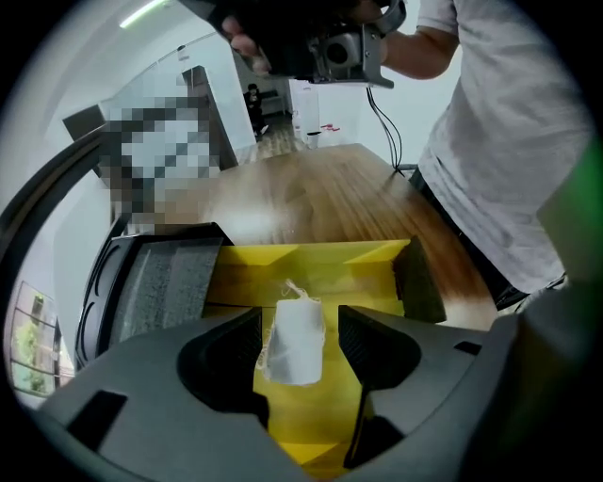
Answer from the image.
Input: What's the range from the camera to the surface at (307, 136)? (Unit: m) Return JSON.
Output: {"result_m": 1.978}
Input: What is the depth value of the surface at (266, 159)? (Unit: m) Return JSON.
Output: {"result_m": 0.337}
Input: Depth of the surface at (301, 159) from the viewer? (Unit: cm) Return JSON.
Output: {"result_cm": 31.4}
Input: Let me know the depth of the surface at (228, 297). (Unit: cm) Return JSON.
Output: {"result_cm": 15.3}
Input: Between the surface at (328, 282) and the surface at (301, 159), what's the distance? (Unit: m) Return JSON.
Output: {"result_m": 0.292}
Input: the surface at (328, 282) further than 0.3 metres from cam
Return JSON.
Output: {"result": false}
